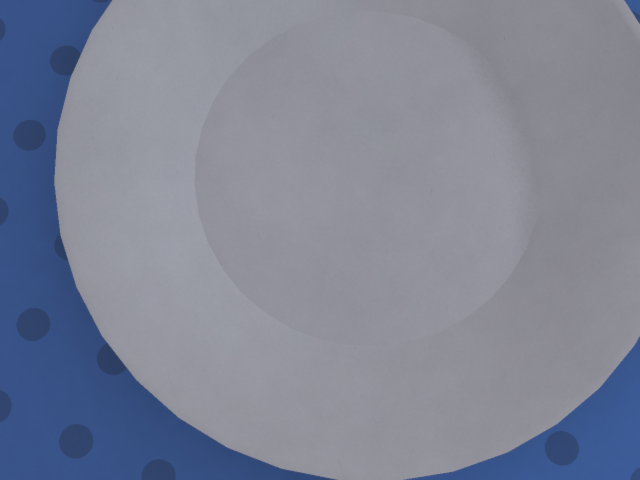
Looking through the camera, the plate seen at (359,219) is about 42.9 cm away.
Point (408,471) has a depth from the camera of 39.5 cm.
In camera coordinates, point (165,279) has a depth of 41.7 cm.
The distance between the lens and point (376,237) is 42.8 cm.
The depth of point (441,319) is 42.2 cm.
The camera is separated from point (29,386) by 42.0 cm.
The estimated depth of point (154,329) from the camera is 40.9 cm.
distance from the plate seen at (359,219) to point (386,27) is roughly 7.1 cm
